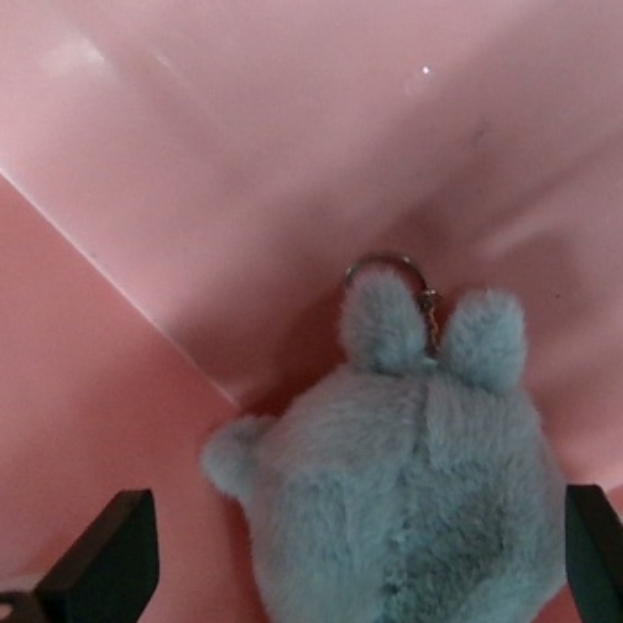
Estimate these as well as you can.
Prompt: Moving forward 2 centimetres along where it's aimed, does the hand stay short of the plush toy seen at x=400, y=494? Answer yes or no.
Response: No.

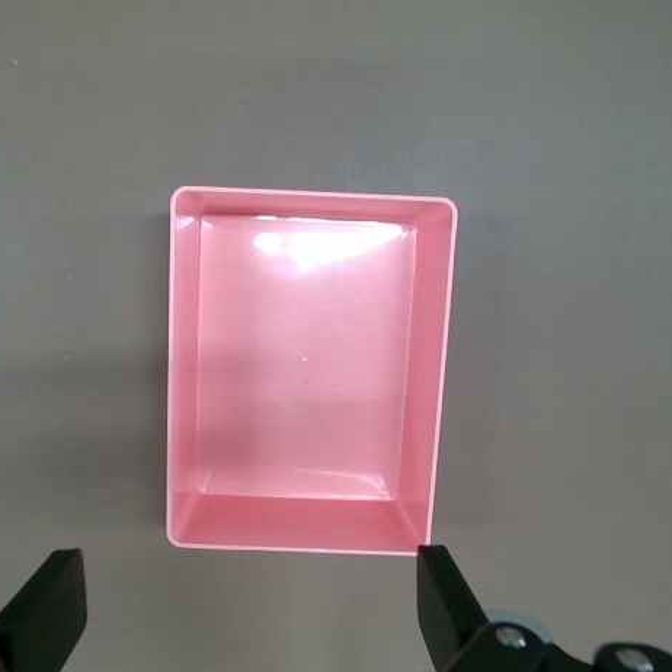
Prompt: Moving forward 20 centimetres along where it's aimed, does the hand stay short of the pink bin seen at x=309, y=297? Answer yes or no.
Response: Yes.

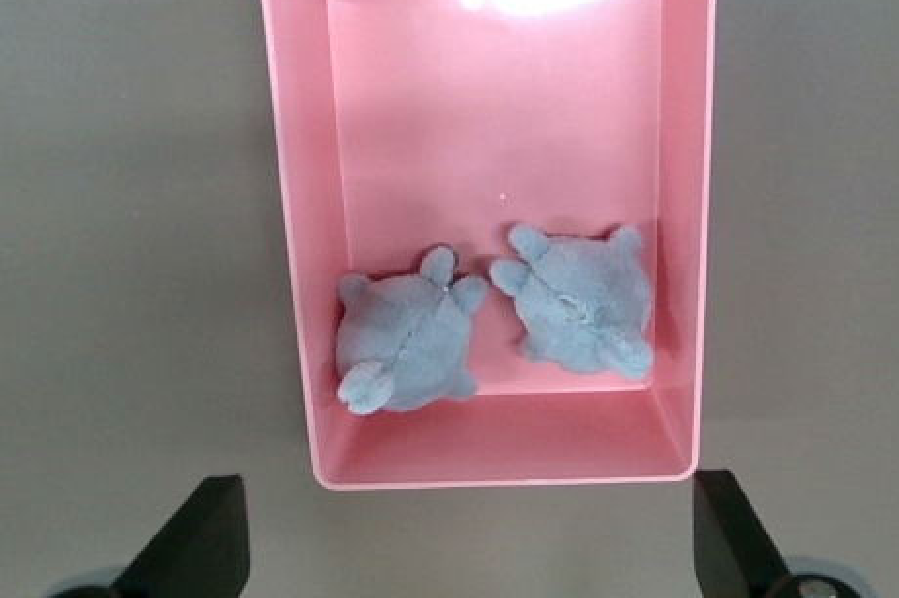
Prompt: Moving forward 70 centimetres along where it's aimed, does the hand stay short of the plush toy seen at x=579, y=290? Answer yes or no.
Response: No.

